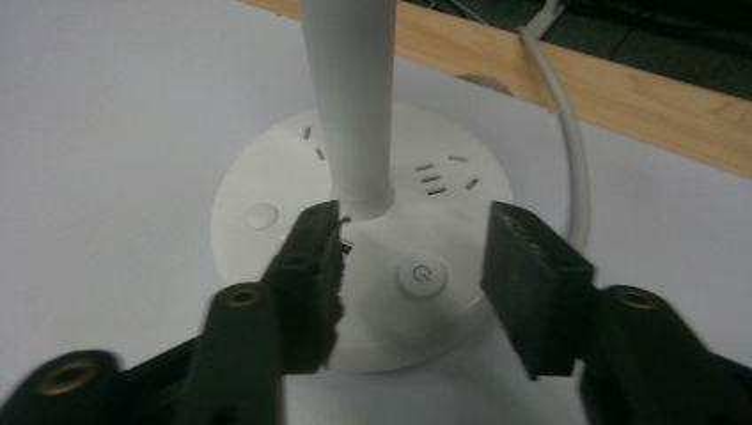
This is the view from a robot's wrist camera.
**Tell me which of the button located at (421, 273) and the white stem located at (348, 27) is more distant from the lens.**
the button

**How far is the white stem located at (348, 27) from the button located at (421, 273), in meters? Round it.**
0.08 meters

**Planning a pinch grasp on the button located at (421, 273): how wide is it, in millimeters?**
16 millimeters

